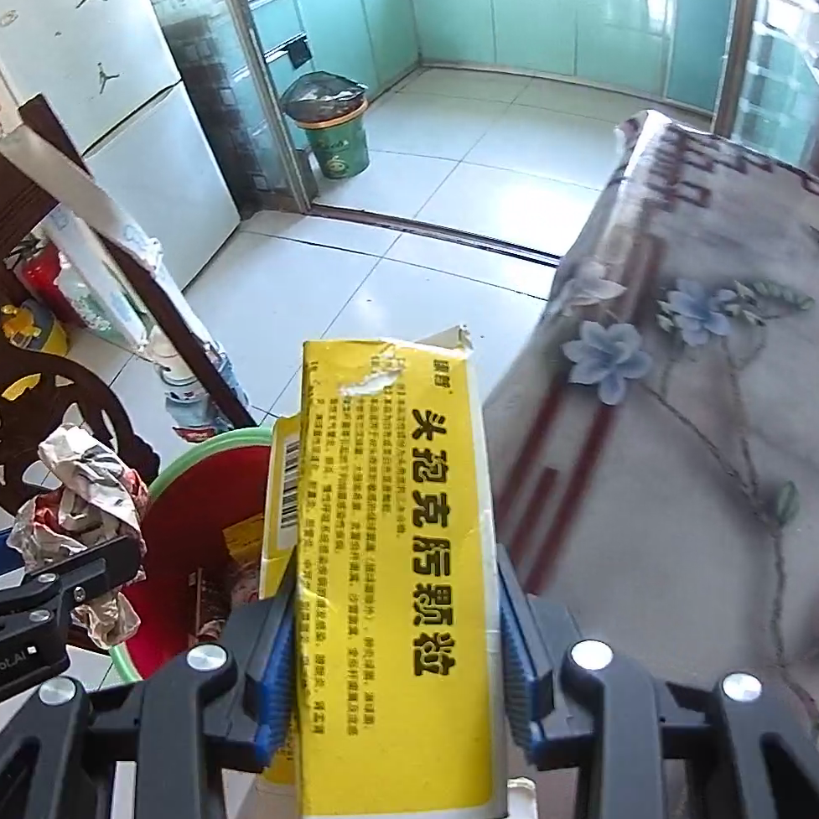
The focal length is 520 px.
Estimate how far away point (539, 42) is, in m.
1.88
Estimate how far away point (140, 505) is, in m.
0.21
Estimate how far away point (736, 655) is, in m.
0.21
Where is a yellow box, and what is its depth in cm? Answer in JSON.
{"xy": [401, 733], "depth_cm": 8.2}
